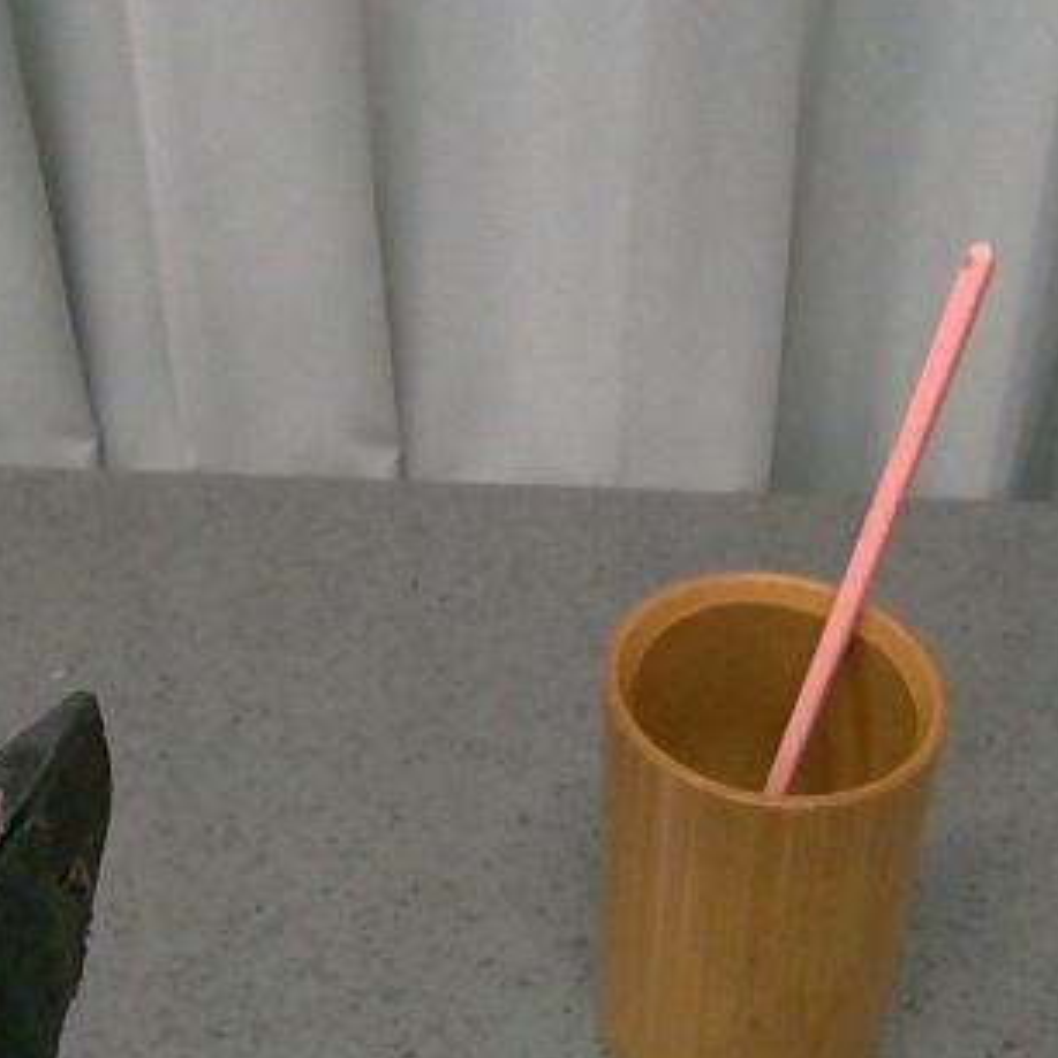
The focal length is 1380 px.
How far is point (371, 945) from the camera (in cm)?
41.6
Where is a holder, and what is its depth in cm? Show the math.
Pixel: (772, 928)
Edge pixels: (606, 853), (914, 859)
Span in pixels = sqrt((914 - 606)^2 + (859 - 853)^2) = 308 px
Physical span: about 7.3 cm
Distance = focal length * physical span / span in pixels = 1380 * 7.3 / 308 = 32.7 cm
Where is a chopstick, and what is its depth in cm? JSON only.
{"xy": [879, 513], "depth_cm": 34.5}
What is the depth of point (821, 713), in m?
0.360
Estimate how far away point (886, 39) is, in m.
0.560
